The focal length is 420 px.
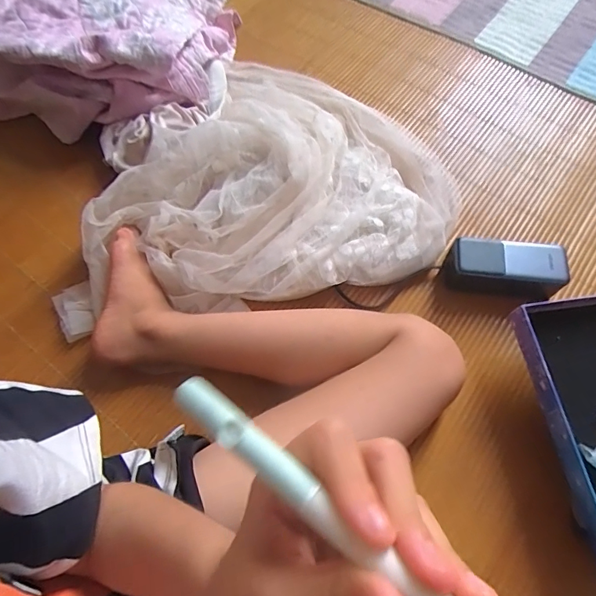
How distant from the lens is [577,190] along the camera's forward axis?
59.6 centimetres

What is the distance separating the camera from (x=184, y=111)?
2.119 ft

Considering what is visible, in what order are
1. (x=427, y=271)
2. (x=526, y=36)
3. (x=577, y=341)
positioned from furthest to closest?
1. (x=526, y=36)
2. (x=427, y=271)
3. (x=577, y=341)

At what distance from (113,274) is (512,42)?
2.503ft

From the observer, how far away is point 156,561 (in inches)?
8.48

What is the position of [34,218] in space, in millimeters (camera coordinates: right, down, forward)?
(-381, -114, 605)

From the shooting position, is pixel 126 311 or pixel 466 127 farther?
pixel 466 127

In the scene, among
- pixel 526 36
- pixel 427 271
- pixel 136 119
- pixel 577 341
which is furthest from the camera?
pixel 526 36

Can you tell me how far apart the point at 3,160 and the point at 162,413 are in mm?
531

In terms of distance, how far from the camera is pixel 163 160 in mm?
543

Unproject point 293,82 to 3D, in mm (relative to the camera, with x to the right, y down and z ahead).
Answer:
(-8, -346, 673)

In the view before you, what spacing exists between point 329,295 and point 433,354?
0.16 metres

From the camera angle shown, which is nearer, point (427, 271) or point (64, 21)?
point (427, 271)

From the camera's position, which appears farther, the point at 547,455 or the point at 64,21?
the point at 64,21

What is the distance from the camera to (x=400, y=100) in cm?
67.4

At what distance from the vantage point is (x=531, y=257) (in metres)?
0.50

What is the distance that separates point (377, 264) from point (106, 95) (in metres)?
0.48

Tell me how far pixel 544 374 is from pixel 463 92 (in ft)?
1.62

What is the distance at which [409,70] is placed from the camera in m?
0.70

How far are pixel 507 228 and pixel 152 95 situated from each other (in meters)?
0.55

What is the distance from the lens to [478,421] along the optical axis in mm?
473

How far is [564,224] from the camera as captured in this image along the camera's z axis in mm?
587

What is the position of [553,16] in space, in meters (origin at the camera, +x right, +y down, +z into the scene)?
(0.454, -0.500, 0.744)
